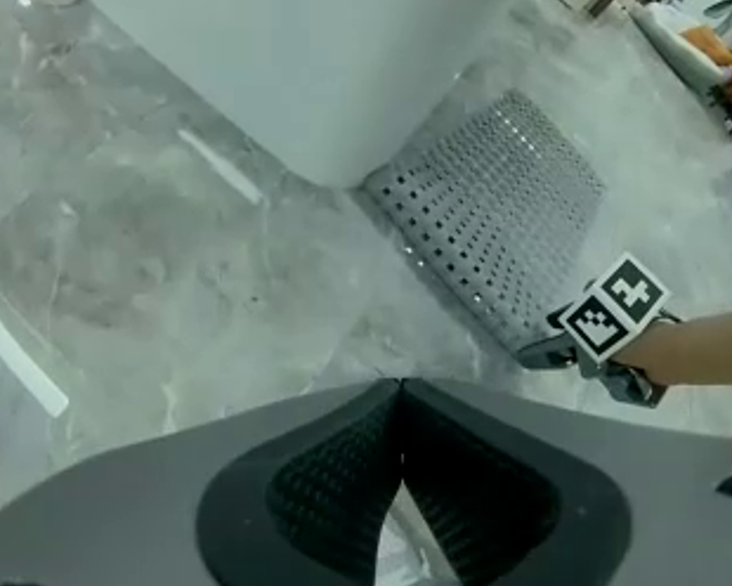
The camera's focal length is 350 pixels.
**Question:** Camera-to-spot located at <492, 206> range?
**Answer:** I'd say 59.9 centimeters.

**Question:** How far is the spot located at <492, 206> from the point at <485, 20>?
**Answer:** Around 37.3 centimeters, point to point.

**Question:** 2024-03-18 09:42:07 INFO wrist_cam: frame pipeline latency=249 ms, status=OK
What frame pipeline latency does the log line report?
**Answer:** 249 ms

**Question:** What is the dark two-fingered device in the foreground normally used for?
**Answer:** It is normally used for grasping and holding objects.

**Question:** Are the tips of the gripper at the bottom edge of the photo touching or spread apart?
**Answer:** Touching

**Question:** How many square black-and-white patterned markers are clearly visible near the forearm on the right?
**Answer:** Two

